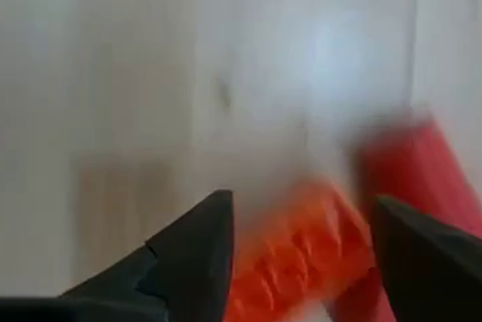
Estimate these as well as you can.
Suppose someone at the camera is told the red brick at (x=422, y=179) is leftward of the orange-red studded brick at (x=295, y=265). Were they told the truth?
no
If the gripper is at the image centre, which way, left or right, must it move in the image to get away from the red brick at (x=422, y=179)?
left
